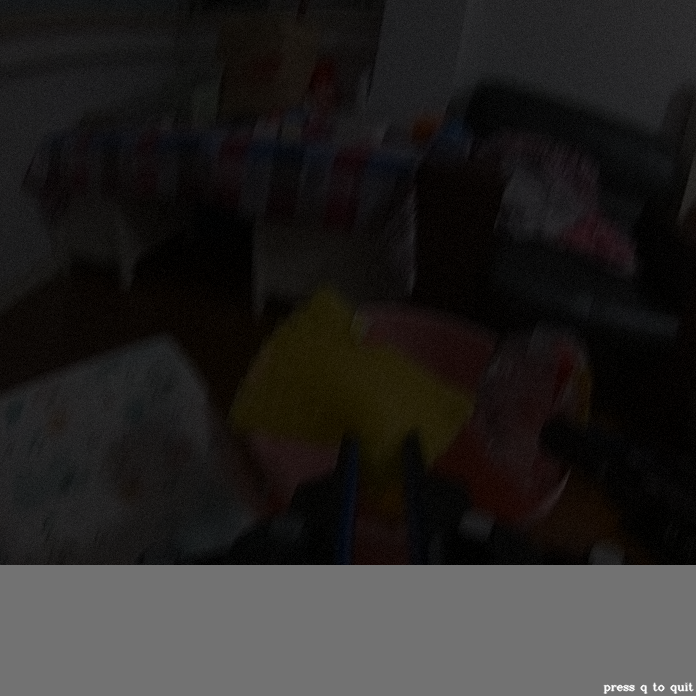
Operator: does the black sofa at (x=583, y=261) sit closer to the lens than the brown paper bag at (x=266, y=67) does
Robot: yes
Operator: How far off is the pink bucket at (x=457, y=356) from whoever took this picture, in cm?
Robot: about 35.3cm
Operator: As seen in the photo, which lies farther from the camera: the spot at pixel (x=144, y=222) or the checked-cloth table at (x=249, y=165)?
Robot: the spot at pixel (x=144, y=222)
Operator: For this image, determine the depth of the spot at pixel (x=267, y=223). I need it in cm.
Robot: about 110.4cm
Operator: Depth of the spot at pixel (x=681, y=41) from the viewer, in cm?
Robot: about 103.1cm
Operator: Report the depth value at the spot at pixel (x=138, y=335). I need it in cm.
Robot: about 111.9cm
